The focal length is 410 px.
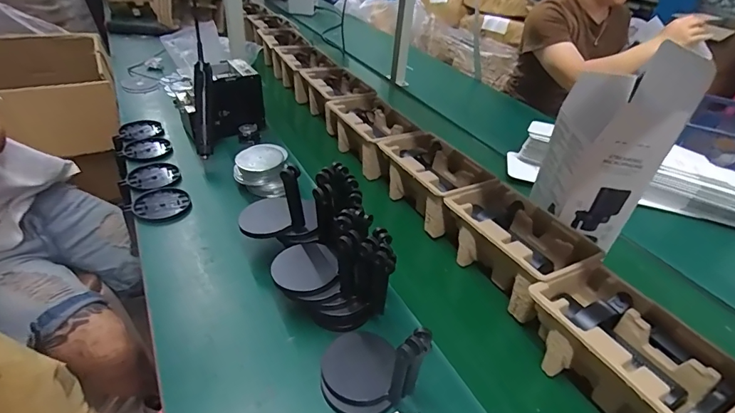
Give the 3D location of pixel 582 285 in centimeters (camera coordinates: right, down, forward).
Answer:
(31.1, 11.3, 59.5)

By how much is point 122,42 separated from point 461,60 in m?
1.736

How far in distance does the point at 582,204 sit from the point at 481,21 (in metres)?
1.800

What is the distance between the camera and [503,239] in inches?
24.81

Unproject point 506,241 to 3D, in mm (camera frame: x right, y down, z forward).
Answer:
(211, 53, 629)

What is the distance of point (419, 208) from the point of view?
2.758 ft

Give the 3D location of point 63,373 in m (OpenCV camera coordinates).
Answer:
(-0.553, 0.304, 0.752)

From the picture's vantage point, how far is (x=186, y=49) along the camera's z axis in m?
1.144

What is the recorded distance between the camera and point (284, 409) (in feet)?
1.681

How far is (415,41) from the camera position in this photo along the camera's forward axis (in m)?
2.635

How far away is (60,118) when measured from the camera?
109.4cm

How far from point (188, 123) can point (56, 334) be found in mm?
517

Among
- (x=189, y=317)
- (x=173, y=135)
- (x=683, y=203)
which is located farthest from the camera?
(x=173, y=135)

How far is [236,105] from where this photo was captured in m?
1.000

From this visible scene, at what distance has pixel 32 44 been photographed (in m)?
1.307

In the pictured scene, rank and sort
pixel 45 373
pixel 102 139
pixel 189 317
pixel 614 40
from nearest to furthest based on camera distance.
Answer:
1. pixel 189 317
2. pixel 45 373
3. pixel 102 139
4. pixel 614 40

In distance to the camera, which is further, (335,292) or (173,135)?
(173,135)

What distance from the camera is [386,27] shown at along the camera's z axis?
93.87 inches

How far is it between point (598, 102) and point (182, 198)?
808 mm

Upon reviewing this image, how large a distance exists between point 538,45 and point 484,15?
96.9cm

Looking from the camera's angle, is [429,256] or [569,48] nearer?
[429,256]

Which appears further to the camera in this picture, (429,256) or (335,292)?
(429,256)

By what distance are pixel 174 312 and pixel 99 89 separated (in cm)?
80.4
